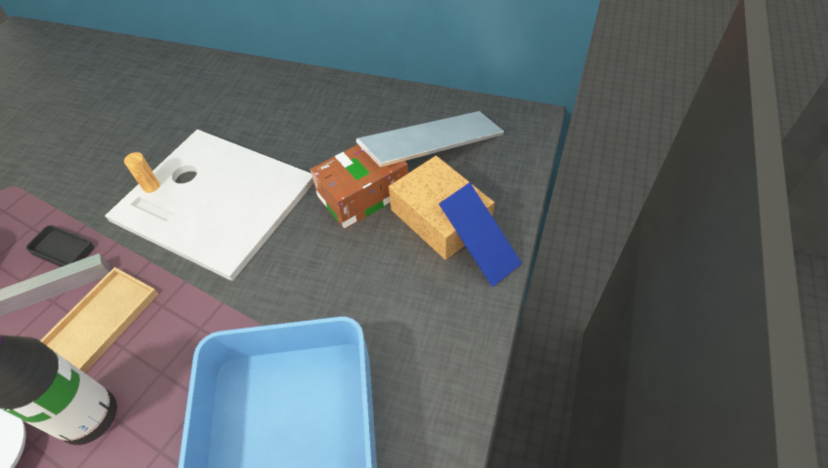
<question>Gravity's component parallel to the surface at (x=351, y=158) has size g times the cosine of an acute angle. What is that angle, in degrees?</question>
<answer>90 degrees.</answer>
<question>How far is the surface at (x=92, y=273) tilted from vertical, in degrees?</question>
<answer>1 degree.</answer>
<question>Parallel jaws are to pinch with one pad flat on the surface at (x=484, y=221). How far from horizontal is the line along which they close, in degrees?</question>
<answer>54 degrees.</answer>
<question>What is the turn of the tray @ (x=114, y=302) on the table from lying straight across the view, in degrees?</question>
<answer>61 degrees.</answer>
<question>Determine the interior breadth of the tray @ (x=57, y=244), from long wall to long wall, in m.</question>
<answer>0.034 meters.</answer>
